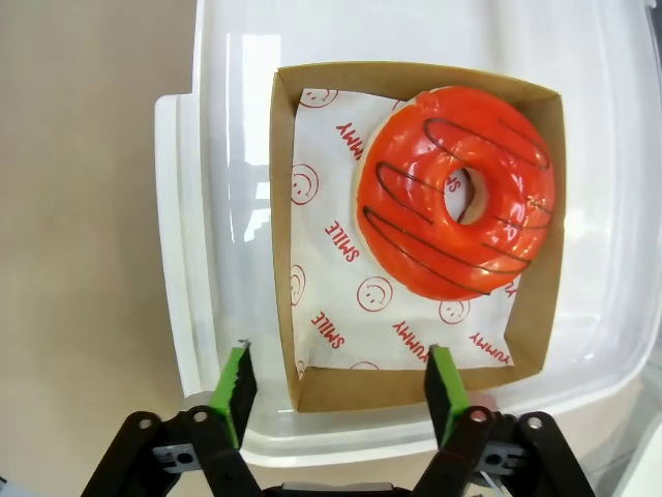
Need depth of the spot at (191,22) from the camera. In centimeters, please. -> 15.2 cm
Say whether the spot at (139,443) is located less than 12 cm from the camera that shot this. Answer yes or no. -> yes
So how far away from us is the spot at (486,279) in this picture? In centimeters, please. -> 15.2 cm
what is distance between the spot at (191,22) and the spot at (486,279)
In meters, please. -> 0.185 m
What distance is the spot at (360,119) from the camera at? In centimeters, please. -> 16.3 cm
